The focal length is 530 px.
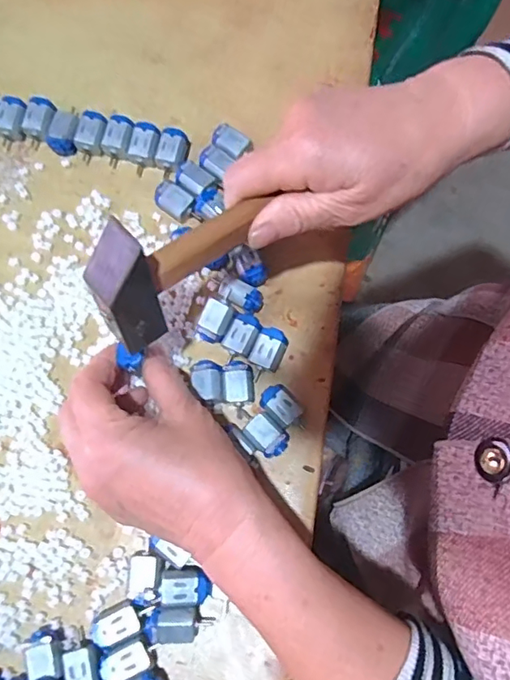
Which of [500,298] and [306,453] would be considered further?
[500,298]

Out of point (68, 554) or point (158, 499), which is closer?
point (158, 499)

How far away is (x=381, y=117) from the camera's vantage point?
0.908 ft

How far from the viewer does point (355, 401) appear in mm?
524

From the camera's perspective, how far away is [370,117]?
0.276 meters

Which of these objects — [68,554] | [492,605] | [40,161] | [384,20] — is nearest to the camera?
[492,605]

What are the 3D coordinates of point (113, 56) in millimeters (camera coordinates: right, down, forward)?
(-107, -214, 439)

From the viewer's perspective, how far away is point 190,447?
0.878ft

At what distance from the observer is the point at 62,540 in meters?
0.321

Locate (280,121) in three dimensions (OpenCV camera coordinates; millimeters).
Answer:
(21, -159, 417)

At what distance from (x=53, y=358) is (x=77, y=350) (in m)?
0.017

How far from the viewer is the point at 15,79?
1.443ft

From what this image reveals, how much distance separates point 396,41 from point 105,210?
410 millimetres

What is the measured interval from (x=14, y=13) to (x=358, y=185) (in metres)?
0.346

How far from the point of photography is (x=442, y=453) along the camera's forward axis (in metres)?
0.300

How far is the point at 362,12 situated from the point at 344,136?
0.238 meters

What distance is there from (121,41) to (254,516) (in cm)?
37.8

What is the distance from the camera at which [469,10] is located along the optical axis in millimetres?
555

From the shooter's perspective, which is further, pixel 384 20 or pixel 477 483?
pixel 384 20

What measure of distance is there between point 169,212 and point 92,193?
2.22 inches

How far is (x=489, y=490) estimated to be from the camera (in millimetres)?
275

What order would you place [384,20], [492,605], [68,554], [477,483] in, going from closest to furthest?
1. [492,605]
2. [477,483]
3. [68,554]
4. [384,20]

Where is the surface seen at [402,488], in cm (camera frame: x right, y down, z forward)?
(11.7, 11.9, 40.5)
